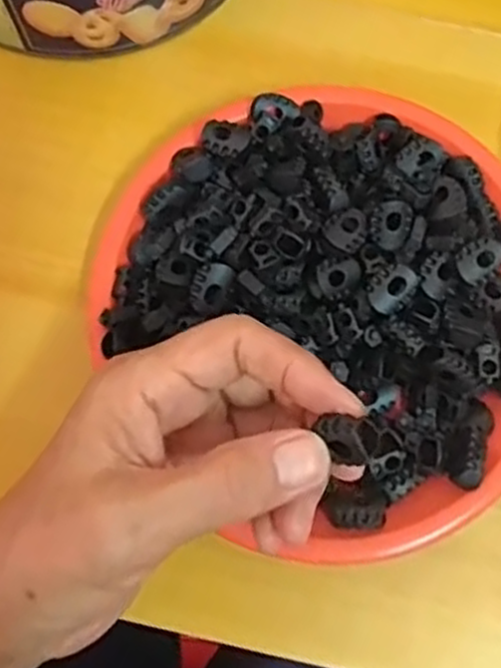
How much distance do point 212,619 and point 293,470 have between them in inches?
4.13

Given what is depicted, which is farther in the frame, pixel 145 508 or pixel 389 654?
pixel 389 654

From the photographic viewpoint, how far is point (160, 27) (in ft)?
1.150

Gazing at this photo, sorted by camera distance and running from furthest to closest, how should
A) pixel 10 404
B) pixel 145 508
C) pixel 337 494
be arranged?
pixel 10 404
pixel 337 494
pixel 145 508

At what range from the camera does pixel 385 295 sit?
30.5 cm

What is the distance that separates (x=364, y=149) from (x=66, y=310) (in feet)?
0.498

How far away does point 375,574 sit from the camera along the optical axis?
33.3cm

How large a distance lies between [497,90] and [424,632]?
25.1 cm

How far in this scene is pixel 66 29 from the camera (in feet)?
1.111

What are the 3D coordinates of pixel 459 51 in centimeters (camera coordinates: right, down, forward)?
(10.9, -14.6, 36.7)

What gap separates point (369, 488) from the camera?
30.7 cm

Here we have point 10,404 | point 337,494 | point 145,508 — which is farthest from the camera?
point 10,404

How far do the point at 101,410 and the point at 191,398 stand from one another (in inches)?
1.16

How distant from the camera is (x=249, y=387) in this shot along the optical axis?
0.875ft

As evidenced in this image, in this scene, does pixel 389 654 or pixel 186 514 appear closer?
pixel 186 514

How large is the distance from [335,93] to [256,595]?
0.216 meters

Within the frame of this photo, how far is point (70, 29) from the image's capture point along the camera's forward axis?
0.338 metres

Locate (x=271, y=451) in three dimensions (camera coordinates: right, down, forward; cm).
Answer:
(0.7, 3.5, 24.1)

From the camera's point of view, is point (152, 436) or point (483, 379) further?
point (483, 379)

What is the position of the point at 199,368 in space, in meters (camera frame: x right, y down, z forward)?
(-0.016, 0.010, 0.248)

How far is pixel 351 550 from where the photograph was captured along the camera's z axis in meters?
0.305

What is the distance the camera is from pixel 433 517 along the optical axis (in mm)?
310

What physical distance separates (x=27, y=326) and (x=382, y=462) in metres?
0.164
